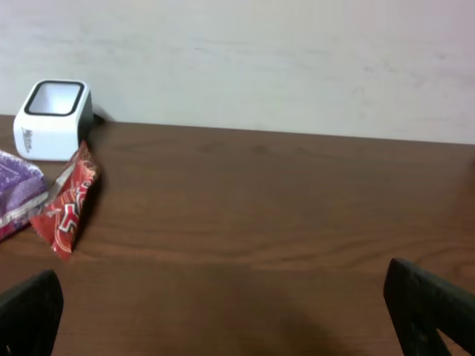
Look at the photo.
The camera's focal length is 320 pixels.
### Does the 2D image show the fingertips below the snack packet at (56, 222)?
Yes.

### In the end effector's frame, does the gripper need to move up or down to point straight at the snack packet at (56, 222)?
For pointing at the snack packet at (56, 222), the required vertical shift in gripper coordinates is down.

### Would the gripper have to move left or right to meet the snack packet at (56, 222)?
In the photo, the snack packet at (56, 222) is found to the left of the gripper.

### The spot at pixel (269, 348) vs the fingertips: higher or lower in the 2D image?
In the 2D image, the spot at pixel (269, 348) appears lower than the fingertips.

